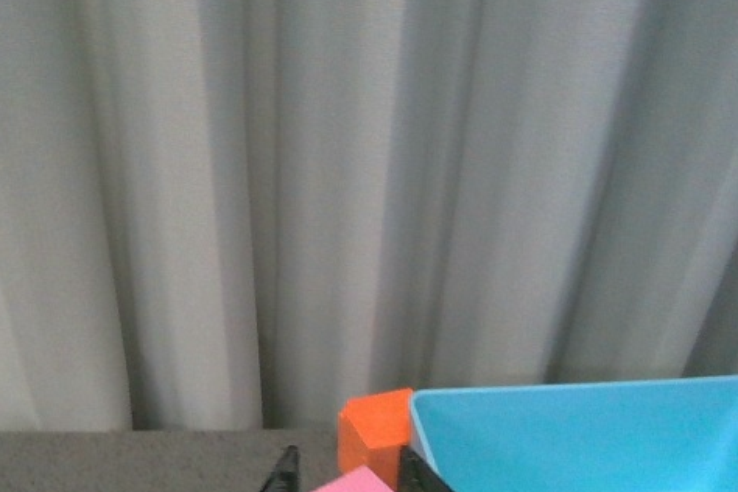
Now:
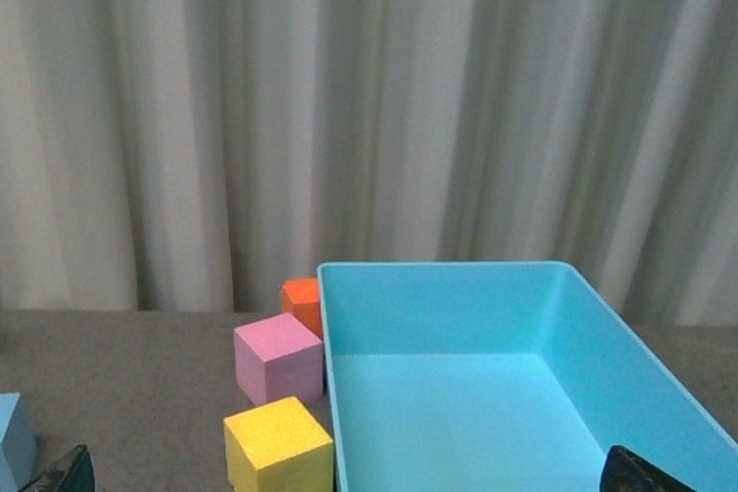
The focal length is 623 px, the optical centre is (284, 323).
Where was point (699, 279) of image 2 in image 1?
out of view
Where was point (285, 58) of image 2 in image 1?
[344, 86]
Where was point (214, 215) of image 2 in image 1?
[238, 305]
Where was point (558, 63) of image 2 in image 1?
[737, 89]
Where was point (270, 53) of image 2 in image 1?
[320, 79]
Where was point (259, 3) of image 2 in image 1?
[306, 7]
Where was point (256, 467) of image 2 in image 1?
out of view
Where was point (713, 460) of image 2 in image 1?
out of view
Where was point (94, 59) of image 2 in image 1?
[62, 92]
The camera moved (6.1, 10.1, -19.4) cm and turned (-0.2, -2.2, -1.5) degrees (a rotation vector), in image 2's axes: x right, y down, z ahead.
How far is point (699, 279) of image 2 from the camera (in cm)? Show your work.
Match in image 1: out of view, so can't triangulate
Estimated depth: about 69.0 cm
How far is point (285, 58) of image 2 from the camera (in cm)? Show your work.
Match in image 1: (344, 86)
Lens distortion: small
Corrected for the turn = (344, 86) rotated by (0.2, 2.2, 1.5) degrees = (375, 84)
Parallax in x = 375 - 285 = 90 px
Pixels from centre = 375 - 284 = 91 px
Depth = (focal length * move right - pixels from centre * move ahead) / parallax = (623 * 6.1 - 91 * (-19.4)) / 90 = (3800.3 - (-1765.4)) / 90 = 5565.7 / 90 = 61.8 cm
